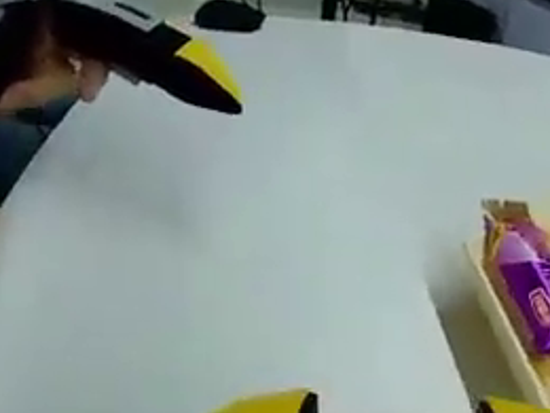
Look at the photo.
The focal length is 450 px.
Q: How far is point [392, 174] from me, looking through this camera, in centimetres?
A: 30.2 cm
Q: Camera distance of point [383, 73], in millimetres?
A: 473 mm
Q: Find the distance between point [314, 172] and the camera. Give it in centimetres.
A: 29.9 cm
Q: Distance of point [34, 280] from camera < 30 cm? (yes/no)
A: yes
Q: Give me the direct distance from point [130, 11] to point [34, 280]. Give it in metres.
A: 0.154 m
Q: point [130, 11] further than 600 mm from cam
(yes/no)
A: no
